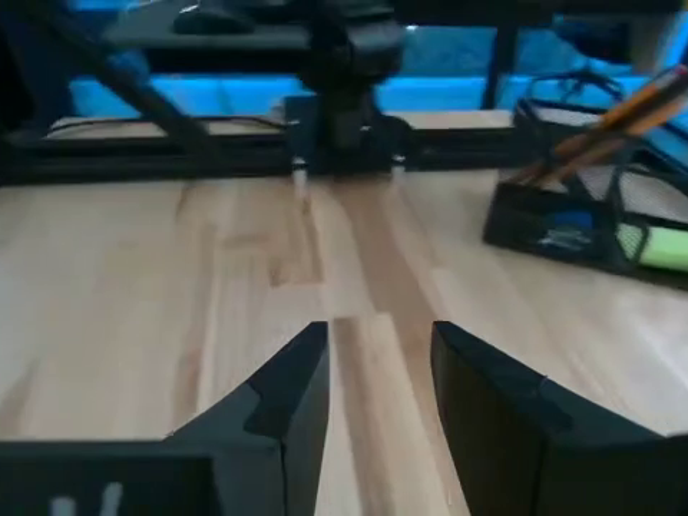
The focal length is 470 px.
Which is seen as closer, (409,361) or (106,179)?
(409,361)

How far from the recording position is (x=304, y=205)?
0.45 metres

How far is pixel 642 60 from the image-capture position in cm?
261.9

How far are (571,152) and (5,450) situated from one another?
43.1cm

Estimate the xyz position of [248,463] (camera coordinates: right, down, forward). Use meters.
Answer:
(-0.009, 0.020, 0.044)

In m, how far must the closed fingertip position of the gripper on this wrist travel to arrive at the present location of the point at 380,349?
0.21

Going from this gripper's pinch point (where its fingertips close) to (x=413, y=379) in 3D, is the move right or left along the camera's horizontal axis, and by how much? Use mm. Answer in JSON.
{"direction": "right", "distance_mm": 33}

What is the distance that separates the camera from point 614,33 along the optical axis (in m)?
2.66

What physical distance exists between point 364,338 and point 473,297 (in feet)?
0.31

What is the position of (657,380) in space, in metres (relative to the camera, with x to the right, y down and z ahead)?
(0.201, 0.079, 0.295)

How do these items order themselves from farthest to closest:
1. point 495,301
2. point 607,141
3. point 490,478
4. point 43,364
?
1. point 607,141
2. point 495,301
3. point 43,364
4. point 490,478

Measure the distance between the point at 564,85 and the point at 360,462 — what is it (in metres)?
3.49

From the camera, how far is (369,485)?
238mm

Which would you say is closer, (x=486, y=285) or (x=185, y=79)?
(x=486, y=285)

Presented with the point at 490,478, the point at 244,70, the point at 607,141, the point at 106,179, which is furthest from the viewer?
the point at 244,70

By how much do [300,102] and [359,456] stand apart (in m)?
0.46

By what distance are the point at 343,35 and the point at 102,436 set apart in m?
0.37

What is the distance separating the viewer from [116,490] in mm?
35

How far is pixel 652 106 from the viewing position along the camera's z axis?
0.35 meters

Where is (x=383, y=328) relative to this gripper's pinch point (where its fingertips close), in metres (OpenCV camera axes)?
(0.017, 0.031, 0.216)

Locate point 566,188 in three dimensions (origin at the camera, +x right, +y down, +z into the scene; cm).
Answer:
(19.9, -6.2, 41.3)

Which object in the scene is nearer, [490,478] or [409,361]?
[490,478]

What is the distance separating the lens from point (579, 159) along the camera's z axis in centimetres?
39.2

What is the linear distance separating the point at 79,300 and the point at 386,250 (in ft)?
0.79

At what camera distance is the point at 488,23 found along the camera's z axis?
0.73 metres

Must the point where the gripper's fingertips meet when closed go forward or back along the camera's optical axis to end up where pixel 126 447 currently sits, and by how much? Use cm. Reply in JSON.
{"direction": "back", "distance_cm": 7.4}

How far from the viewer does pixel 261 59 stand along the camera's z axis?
0.73 metres
